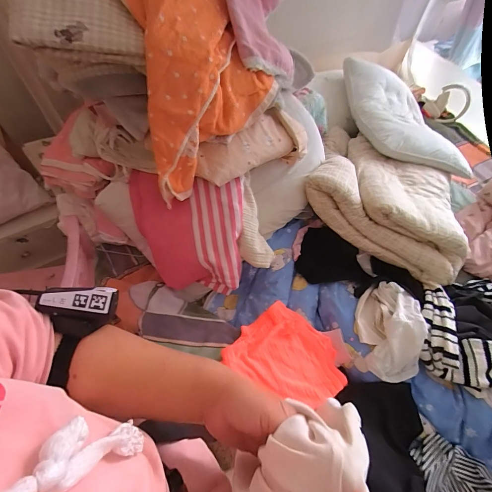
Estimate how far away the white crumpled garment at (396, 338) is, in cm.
75.1
